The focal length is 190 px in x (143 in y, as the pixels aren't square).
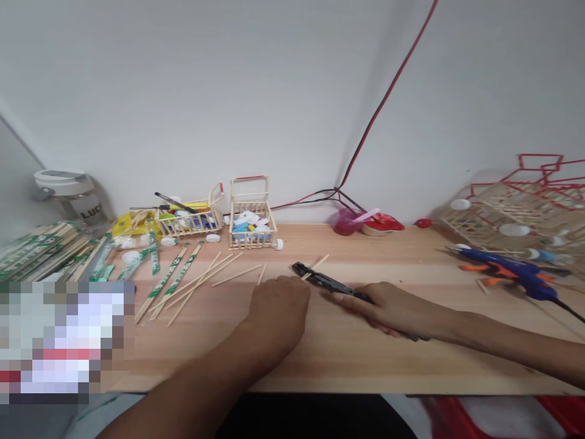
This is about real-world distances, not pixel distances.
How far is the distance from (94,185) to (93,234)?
5.56 inches

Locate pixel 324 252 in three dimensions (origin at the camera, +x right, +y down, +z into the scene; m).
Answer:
(0.064, 0.096, 0.461)

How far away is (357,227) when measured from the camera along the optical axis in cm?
53.2

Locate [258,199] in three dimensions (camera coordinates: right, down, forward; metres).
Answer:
(-0.081, -0.061, 0.455)

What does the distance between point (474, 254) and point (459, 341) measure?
0.313 m

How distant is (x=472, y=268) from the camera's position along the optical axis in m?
0.498

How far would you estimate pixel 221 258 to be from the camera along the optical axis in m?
0.375

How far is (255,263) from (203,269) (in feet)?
0.340

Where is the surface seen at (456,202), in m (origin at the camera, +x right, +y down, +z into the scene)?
(0.357, -0.050, 0.561)

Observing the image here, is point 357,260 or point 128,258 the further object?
point 357,260

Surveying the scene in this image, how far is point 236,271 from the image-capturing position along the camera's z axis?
35.4 centimetres

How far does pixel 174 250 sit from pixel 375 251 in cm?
44.6

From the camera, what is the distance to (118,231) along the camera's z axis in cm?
33.8

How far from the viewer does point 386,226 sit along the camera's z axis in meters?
0.561

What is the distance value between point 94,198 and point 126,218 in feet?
0.270

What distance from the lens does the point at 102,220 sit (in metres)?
0.353

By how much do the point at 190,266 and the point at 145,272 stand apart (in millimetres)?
84

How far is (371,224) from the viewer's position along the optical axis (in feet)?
1.831

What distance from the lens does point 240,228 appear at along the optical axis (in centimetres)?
40.5
